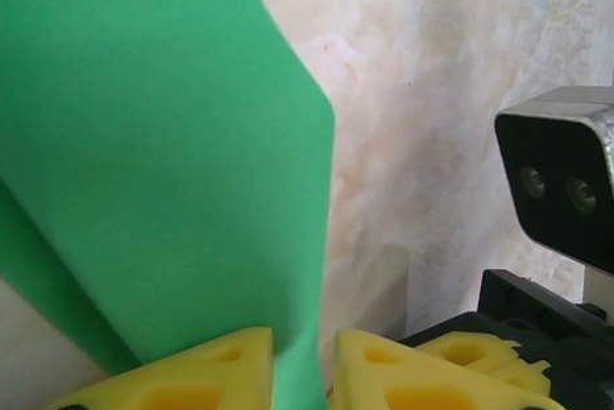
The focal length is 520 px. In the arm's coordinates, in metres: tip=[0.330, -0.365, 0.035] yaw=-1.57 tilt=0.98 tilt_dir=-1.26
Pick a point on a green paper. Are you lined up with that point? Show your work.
Green paper: at (77, 7)
Going straight down, the gripper lands at: (296, 349)
Offset right in the image ≈ -0.036 m
Offset up in the image ≈ 0.057 m
Image right, in the arm's axes = (cos(yaw), sin(yaw)) = (cos(-1.57), sin(-1.57)) = (0.001, -1.000)
Image up, in the arm's axes = (-sin(yaw), cos(yaw)) = (1.000, 0.001)
Move = offset right × image right + offset up × image up = -0.036 × (0.001, -1.000) + 0.057 × (1.000, 0.001) = (0.057, 0.036) m
New position = tip + move = (0.330, -0.365) + (0.057, 0.036) = (0.387, -0.329) m
Length of the move = √(0.057² + 0.036²) = 0.067 m
Lined up (within 0.02 m)? 0.067 ≥ 0.02, so no
